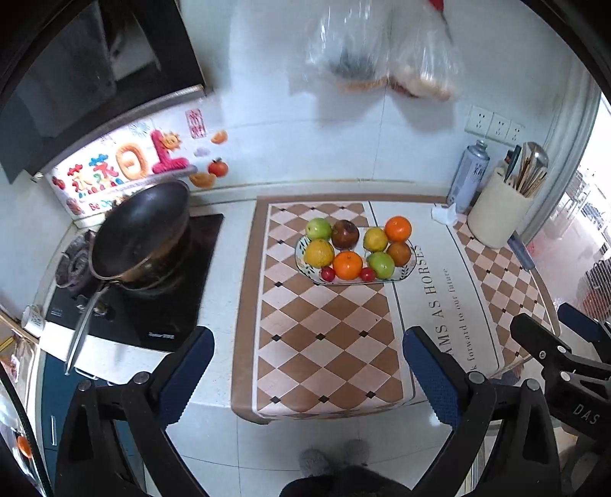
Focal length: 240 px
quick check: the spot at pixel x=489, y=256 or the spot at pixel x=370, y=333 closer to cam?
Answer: The spot at pixel x=370, y=333.
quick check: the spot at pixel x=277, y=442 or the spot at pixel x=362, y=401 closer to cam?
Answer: The spot at pixel x=362, y=401.
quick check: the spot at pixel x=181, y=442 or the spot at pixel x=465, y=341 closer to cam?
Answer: The spot at pixel x=465, y=341.
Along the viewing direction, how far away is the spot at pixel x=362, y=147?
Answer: Approx. 57.0 cm.
